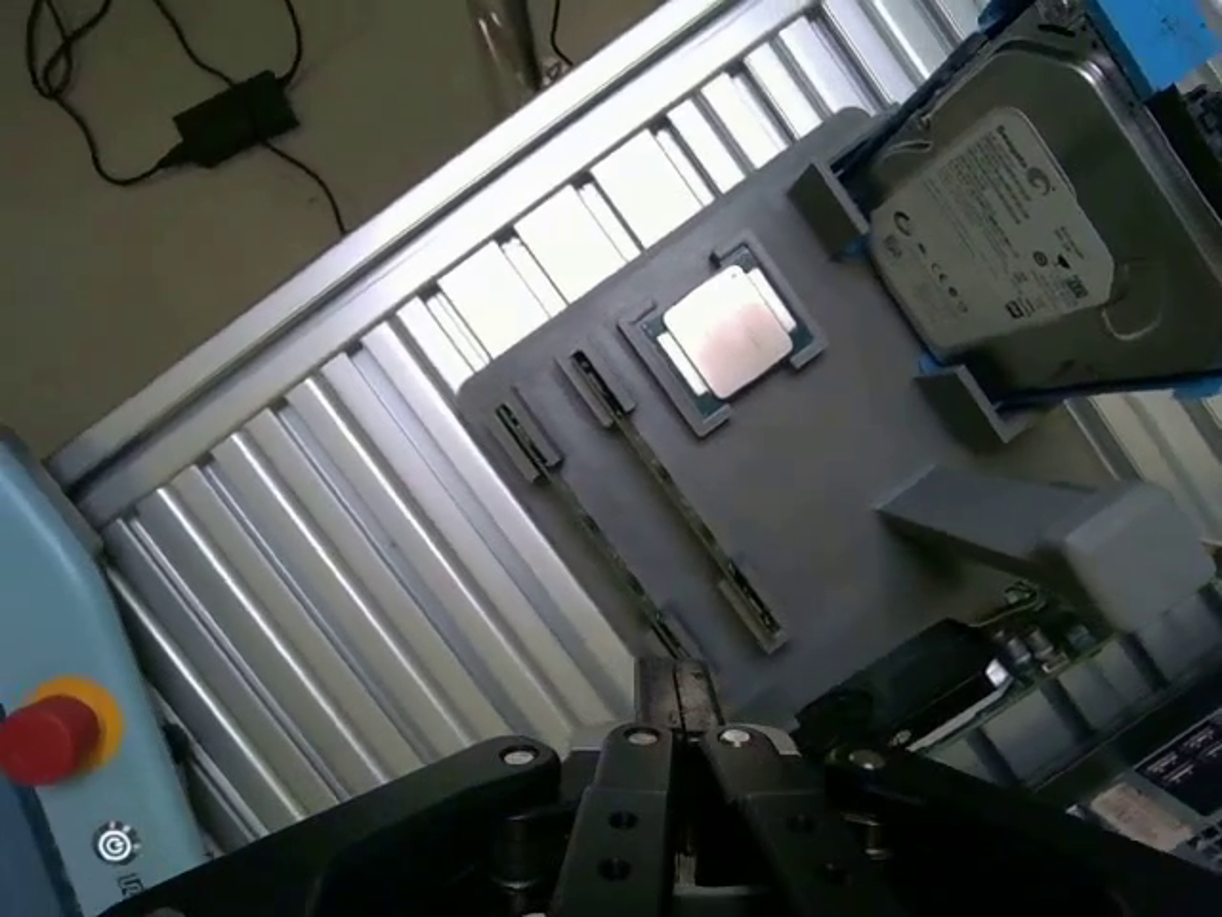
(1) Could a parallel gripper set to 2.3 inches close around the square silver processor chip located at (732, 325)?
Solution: yes
